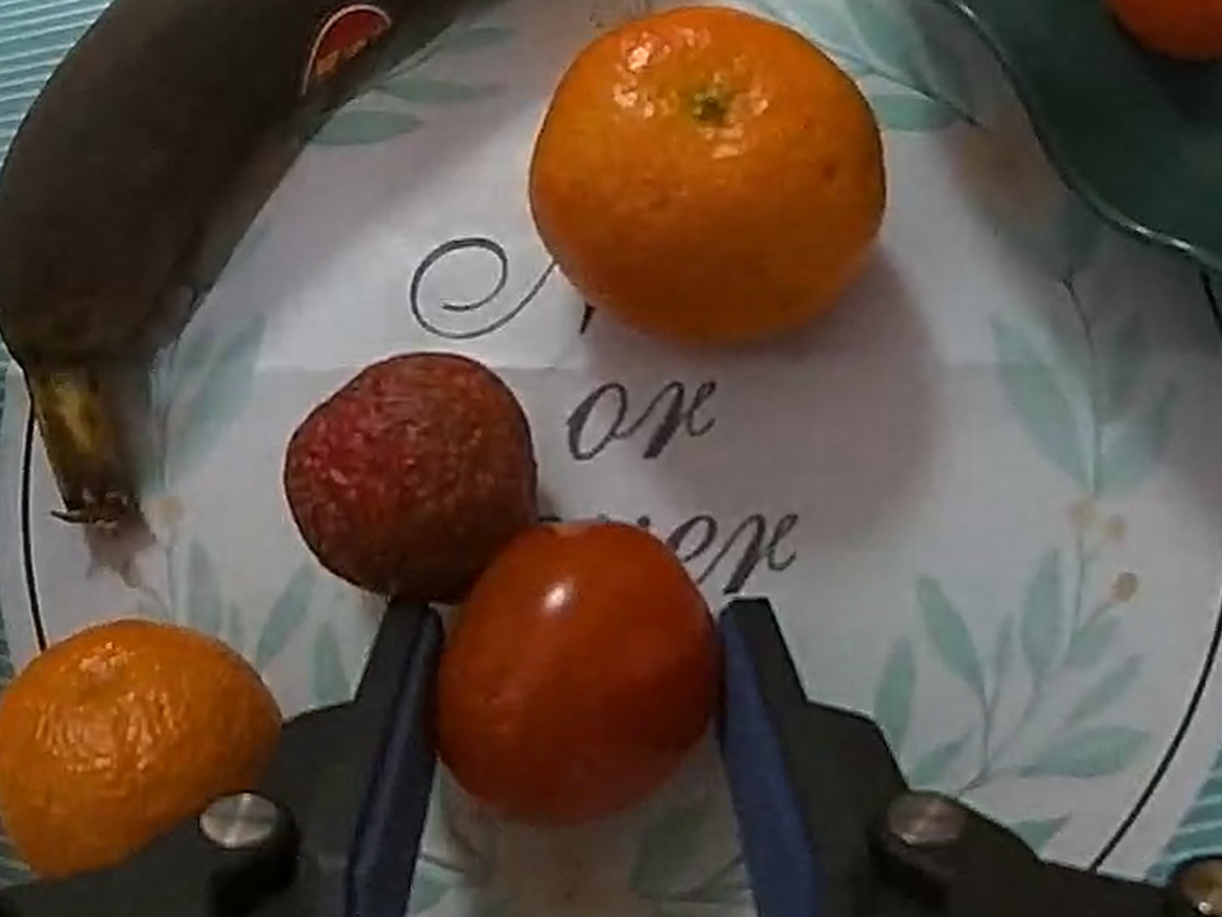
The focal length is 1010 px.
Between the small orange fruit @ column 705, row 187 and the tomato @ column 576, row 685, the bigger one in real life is the small orange fruit.
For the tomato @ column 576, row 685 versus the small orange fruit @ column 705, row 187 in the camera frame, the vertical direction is down.
